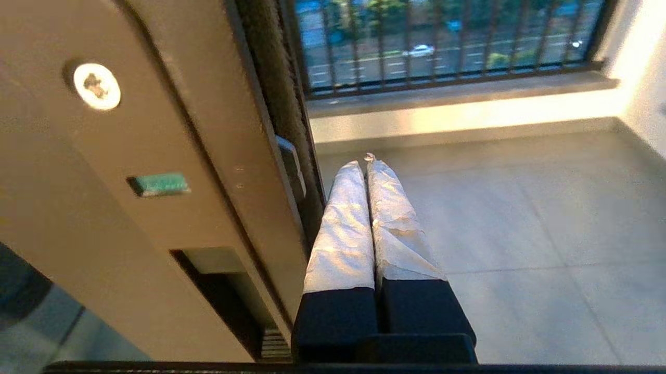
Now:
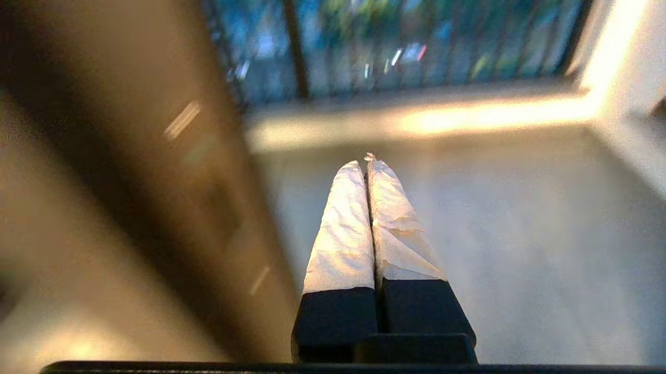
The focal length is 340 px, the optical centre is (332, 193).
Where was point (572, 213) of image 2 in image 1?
[603, 217]
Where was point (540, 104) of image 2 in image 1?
[563, 97]
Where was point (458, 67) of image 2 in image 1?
[471, 61]
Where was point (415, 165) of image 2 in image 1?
[426, 167]
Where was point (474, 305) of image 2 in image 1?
[495, 325]
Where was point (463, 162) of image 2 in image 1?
[478, 162]
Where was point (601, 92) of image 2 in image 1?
[632, 82]
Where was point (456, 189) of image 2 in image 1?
[471, 192]
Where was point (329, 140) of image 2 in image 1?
[333, 141]
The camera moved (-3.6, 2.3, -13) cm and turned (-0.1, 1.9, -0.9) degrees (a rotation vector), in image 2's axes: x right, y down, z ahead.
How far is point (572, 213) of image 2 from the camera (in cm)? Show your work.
In image 1: (603, 217)
Lens distortion: small
Corrected for the turn = (603, 217) rotated by (0.1, -1.9, 0.9) degrees = (585, 220)
Shift in x = 585 − 572 = 13 px
Pixels from centre = 585 − 332 = 253 px
Depth = (focal length × move right − pixels from centre × move ahead) / shift = (340 × (-3.6) − 253 × (-13)) / 13 = (-1224 − (-3289)) / 13 = 2065 / 13 = 158.8 cm
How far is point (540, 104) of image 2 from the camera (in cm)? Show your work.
In image 1: (563, 97)
Lens distortion: small
Corrected for the turn = (563, 97) rotated by (0.1, -1.9, 0.9) degrees = (548, 102)
Shift in x = 548 − 540 = 8 px, too small to triangulate
Depth ≈ 185.2 cm
